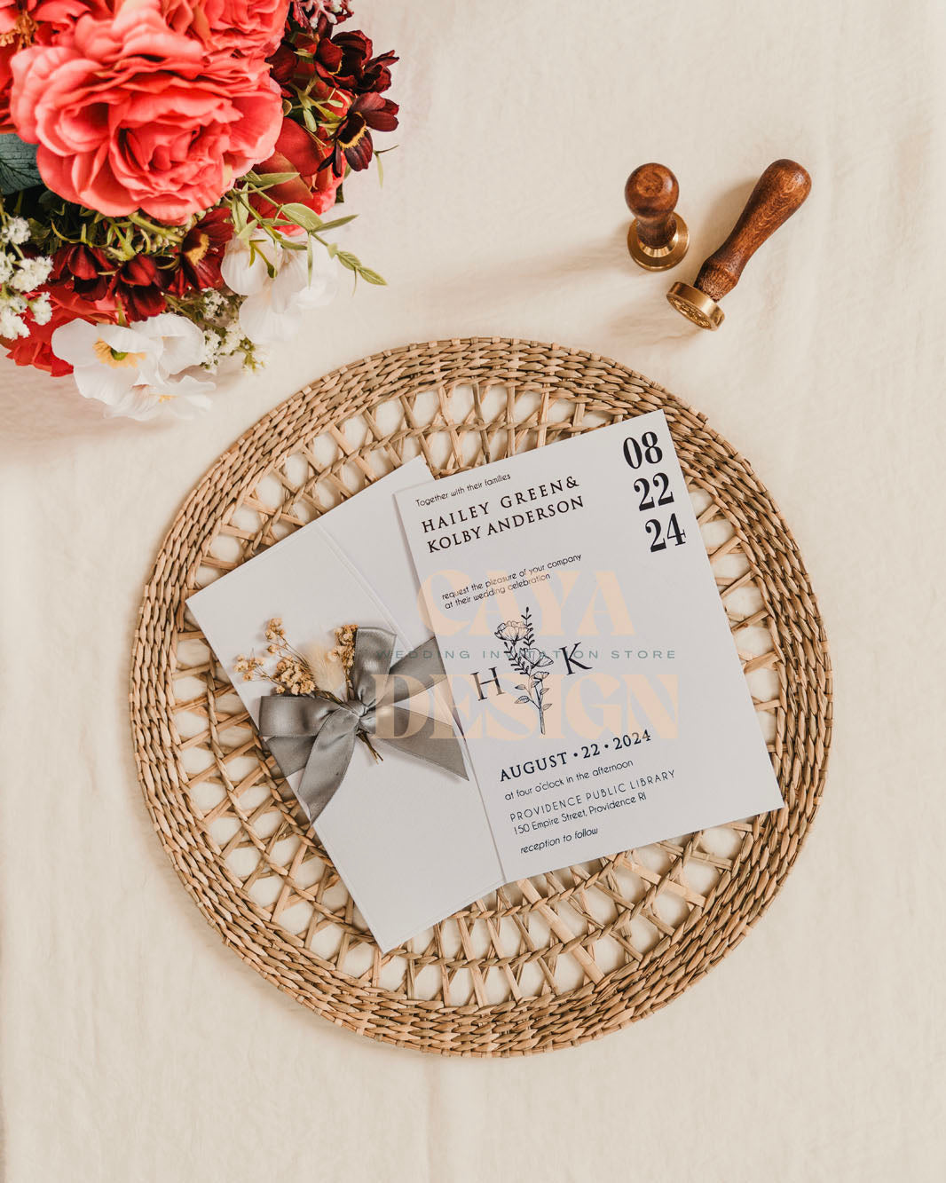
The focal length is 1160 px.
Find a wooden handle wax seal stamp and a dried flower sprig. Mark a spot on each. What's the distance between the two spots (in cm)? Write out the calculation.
Wooden handle wax seal stamp: pixel (742, 242), depth ≈ 51.4 cm
Dried flower sprig: pixel (303, 667), depth ≈ 53.3 cm
Gap in the image plane ≈ 27.3 cm
Depth gap = 53.3 - 51.4 = 1.9 cm
Total distance = sqrt(gap in the image plane^2 + depth gap^2) = sqrt(27.3^2 + 1.9^2) = 27.4 cm
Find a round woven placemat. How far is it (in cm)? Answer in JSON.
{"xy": [526, 924], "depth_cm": 53.8}
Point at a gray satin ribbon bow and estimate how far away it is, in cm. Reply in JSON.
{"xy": [342, 723], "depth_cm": 52.7}
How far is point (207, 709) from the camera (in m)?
0.541
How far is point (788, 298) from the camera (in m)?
0.539
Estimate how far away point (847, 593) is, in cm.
54.4
